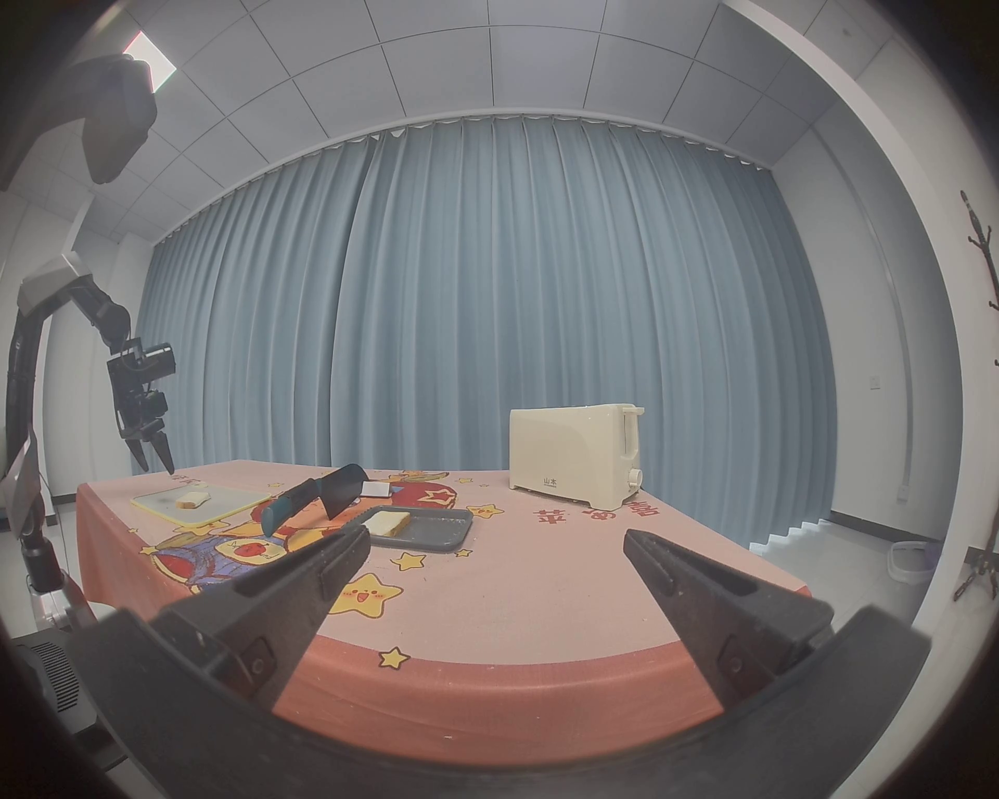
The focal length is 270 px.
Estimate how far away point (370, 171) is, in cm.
129.9
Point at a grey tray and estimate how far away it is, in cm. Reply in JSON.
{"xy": [432, 531], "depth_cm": 31.9}
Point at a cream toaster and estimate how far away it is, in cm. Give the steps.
Position in the image: (570, 453)
Opposite edges: (575, 499), (576, 407)
Size in the image = √((576 − 575)² + (499 − 407)²) = 92 px
True size ≈ 14.9 cm
Depth = focal length × true size ÷ size in the image = 270 × 14.9 ÷ 92 = 43.7 cm
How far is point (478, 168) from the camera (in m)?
1.325
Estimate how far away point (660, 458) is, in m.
1.185
